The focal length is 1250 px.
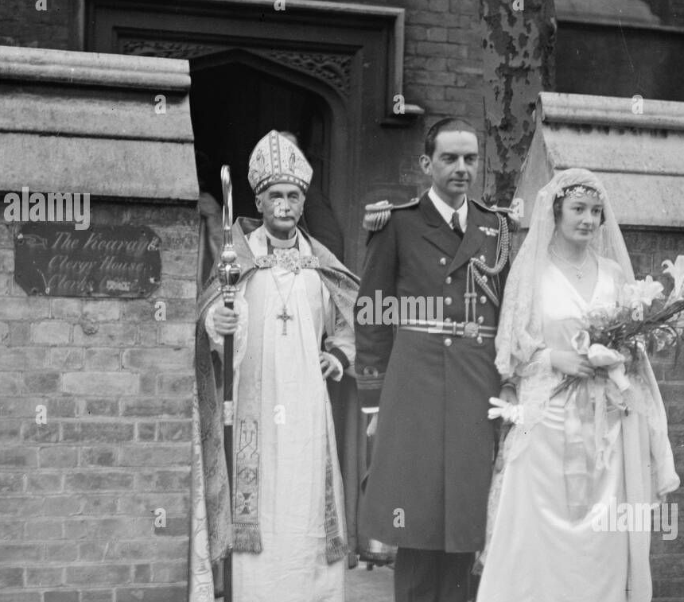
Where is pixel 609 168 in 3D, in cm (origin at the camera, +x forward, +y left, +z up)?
(518, -112, 55)

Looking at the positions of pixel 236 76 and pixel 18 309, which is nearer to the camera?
pixel 18 309

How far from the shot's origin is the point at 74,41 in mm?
8375

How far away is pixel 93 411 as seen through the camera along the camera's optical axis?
4.66 m

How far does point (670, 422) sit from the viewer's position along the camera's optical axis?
16.9ft

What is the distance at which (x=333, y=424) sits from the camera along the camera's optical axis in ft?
19.3

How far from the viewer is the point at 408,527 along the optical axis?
465cm

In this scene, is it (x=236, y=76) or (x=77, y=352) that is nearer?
(x=77, y=352)

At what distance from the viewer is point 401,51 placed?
873cm

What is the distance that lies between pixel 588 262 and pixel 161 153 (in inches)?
66.3

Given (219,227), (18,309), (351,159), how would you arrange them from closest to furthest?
1. (18,309)
2. (219,227)
3. (351,159)

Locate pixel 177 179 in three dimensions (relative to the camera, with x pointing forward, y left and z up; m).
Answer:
(4.73, 0.61, 0.46)

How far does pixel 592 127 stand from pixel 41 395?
98.9 inches

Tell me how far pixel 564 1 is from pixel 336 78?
235 cm

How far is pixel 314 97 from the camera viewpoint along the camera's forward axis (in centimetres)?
917

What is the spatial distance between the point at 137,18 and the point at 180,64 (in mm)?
3728

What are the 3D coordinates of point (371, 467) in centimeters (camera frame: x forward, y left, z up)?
(485, -11, -65)

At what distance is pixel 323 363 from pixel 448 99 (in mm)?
3828

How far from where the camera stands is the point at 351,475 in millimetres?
6855

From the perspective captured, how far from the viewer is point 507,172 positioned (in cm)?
601

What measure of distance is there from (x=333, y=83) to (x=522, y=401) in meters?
4.67

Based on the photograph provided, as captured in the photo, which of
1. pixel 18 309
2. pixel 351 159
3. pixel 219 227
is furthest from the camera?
pixel 351 159
